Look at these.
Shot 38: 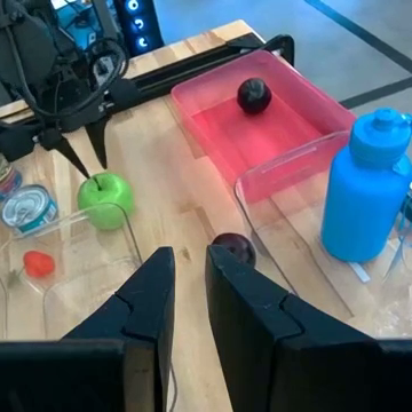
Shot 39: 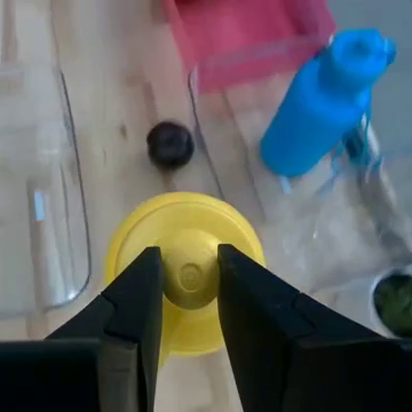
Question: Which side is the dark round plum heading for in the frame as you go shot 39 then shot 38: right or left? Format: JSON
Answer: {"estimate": "right"}

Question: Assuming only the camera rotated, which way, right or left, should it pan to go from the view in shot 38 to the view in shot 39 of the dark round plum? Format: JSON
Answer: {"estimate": "right"}

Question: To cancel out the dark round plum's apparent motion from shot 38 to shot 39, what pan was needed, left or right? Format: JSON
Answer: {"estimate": "left"}

